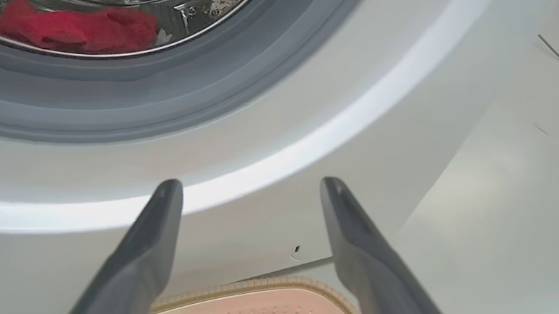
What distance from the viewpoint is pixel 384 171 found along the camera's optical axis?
0.331 metres

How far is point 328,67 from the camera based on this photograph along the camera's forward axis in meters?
0.230

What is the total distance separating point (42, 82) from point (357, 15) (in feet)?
0.636

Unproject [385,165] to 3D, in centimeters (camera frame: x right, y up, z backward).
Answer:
(9.2, -0.7, -32.3)

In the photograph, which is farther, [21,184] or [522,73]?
[522,73]

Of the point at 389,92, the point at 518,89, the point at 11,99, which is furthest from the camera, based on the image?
the point at 518,89

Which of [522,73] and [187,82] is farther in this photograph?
[522,73]

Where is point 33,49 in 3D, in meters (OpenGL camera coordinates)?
(-0.167, 0.073, -0.219)

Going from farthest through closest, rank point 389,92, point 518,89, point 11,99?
point 518,89
point 389,92
point 11,99

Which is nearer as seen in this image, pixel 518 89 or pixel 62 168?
pixel 62 168

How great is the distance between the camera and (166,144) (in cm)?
23.6

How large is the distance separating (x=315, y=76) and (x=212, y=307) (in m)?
0.224

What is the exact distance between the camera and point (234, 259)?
377 millimetres

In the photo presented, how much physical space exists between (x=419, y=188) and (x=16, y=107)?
366mm

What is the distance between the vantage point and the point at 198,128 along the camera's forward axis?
23.4cm

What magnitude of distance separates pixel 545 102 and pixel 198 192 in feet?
2.660

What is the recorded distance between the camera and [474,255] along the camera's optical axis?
0.526 metres

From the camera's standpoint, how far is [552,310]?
0.488 metres

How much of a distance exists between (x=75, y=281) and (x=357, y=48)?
304 millimetres

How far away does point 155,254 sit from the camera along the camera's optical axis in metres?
0.081

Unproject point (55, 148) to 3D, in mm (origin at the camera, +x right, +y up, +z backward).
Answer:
(-138, 5, -207)

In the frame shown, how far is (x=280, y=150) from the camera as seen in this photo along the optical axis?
274 mm

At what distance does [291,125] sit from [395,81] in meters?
0.078
